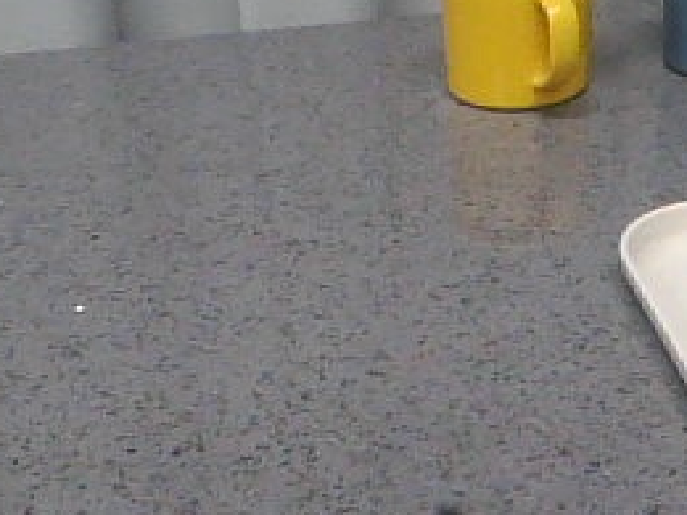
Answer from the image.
camera to the surface at (297, 511) distance pls Around 35.1cm
How far is the surface at (217, 175) from me, looking through this camera? Around 55.3cm
Depth to the surface at (540, 458), please. Around 36.2cm
How far back from the lens is the surface at (191, 249)? Around 49.4cm
